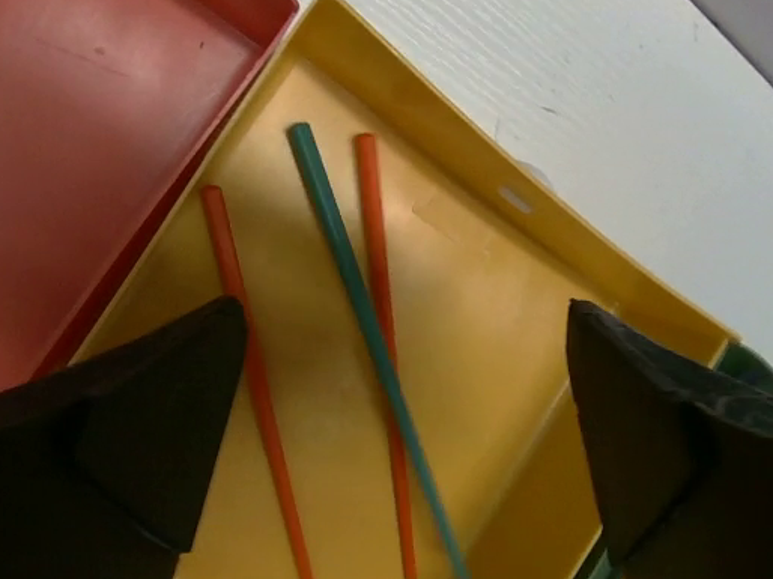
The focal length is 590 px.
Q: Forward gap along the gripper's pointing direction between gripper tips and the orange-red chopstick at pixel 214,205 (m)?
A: Looks like 0.059 m.
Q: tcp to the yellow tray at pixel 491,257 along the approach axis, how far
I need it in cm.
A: 7.1 cm forward.
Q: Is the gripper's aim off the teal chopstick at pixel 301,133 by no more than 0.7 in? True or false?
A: false
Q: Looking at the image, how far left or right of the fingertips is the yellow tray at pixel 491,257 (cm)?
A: Something like 3.2 cm to the right.
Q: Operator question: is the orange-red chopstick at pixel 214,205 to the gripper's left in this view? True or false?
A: true
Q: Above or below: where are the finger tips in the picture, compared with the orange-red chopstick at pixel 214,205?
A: The finger tips appear below the orange-red chopstick at pixel 214,205 in the picture.
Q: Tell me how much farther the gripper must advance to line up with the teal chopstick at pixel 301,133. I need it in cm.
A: 8.4 cm ahead.
